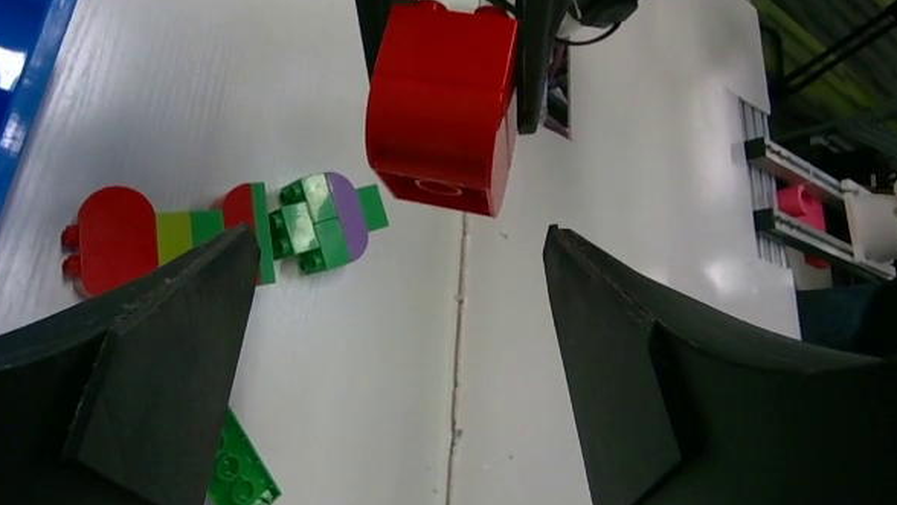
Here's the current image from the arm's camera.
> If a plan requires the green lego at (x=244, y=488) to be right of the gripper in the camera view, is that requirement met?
no
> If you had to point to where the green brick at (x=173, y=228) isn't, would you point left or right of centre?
right
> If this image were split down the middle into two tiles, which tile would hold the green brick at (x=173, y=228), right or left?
left
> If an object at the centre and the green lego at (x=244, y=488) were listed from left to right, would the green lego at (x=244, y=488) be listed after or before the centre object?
before
